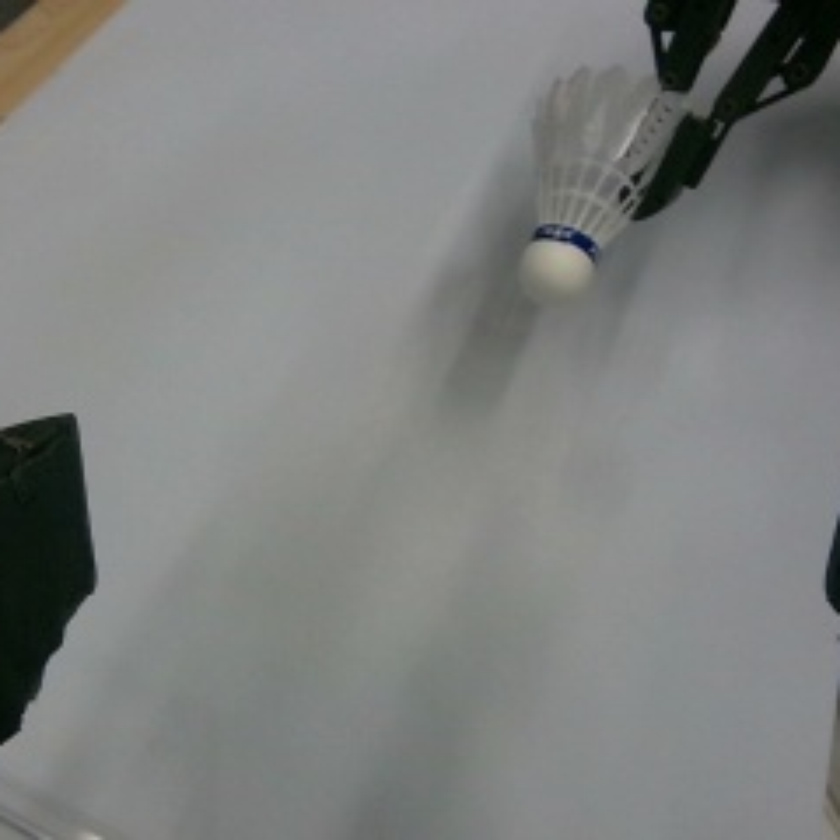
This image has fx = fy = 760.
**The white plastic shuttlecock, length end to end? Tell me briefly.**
My estimate is 8.8 cm.

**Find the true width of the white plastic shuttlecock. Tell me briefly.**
My estimate is 4.0 cm.

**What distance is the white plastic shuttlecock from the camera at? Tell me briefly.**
The depth is 27.3 cm.

